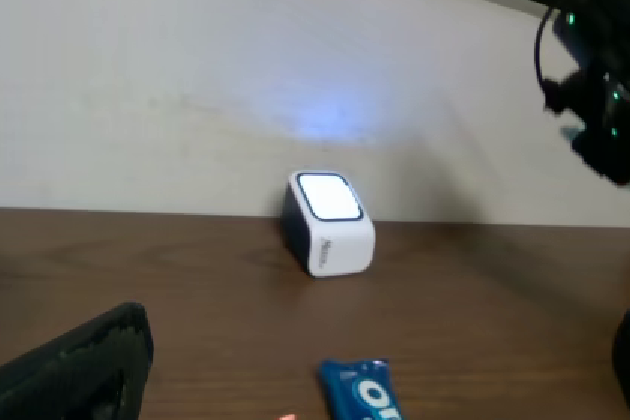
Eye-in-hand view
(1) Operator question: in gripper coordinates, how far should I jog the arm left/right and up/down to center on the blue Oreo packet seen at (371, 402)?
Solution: Left 0.6 cm / down 25.7 cm.
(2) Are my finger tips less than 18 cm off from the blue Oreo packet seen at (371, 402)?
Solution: No.
